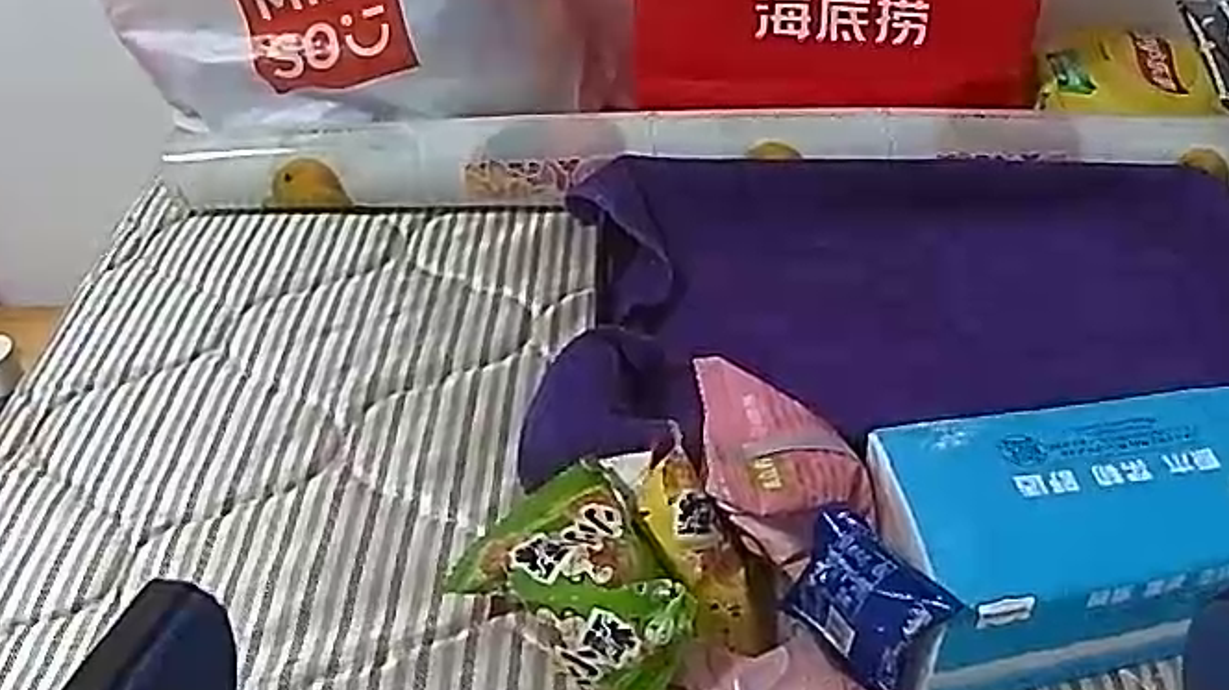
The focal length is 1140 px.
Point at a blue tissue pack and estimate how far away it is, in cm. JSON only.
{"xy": [1083, 531], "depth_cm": 34.2}
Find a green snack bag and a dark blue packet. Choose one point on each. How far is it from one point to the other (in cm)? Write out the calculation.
Green snack bag: pixel (569, 555), depth ≈ 32.2 cm
Dark blue packet: pixel (878, 615), depth ≈ 32.7 cm
Offset in the image plane ≈ 9.3 cm
Depth offset = 32.7 − 32.2 = 0.5 cm
Straight-line distance = √(offset in the image plane² + depth offset²) = √(9.3² + 0.5²) = 9.3 cm
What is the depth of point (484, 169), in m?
0.579
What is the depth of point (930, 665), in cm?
33.4
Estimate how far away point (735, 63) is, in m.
0.626
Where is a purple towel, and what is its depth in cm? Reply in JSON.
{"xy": [889, 289], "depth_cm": 54.7}
